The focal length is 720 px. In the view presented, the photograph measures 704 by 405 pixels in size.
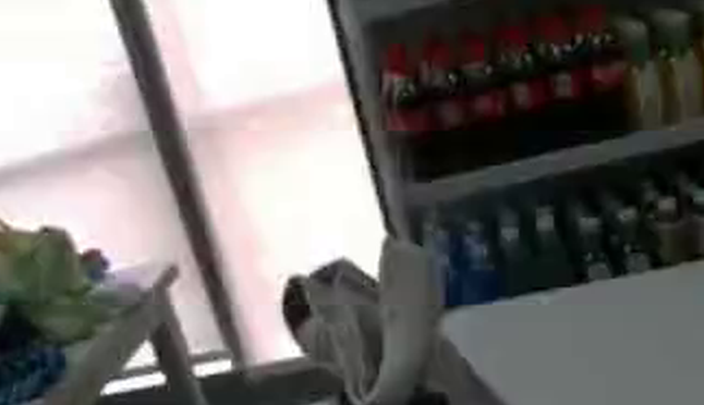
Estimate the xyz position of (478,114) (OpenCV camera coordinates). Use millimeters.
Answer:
(235, -163, 1349)

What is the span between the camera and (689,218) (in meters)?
1.342

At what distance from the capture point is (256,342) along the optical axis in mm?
2220

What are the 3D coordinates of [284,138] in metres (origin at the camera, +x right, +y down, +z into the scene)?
(-0.190, -0.180, 2.039)

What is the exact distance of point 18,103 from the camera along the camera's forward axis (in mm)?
2103

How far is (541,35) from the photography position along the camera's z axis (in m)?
1.357

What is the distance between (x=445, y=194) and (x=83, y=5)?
123.8 centimetres

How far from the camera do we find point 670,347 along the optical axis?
51.6cm

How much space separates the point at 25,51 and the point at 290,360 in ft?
3.938

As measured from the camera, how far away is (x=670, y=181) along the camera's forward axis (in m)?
1.464

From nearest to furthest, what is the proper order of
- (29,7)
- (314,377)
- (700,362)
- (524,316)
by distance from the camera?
1. (700,362)
2. (524,316)
3. (29,7)
4. (314,377)

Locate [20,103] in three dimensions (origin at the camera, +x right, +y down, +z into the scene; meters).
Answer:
(-0.970, -0.289, 2.103)

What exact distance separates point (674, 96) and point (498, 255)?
0.436m

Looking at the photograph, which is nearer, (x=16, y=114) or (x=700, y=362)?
(x=700, y=362)

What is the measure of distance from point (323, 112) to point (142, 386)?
1.098 meters

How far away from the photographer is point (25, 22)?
6.678 feet

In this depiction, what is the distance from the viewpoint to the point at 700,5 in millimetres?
1324

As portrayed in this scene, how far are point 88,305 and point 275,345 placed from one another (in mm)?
1378

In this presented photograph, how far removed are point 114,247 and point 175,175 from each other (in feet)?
1.095

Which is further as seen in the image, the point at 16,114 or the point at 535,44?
the point at 16,114

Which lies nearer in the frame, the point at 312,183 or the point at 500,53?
the point at 500,53

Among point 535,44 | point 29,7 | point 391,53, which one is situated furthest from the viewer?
point 29,7

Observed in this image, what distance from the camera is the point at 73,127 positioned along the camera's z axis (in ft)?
6.920
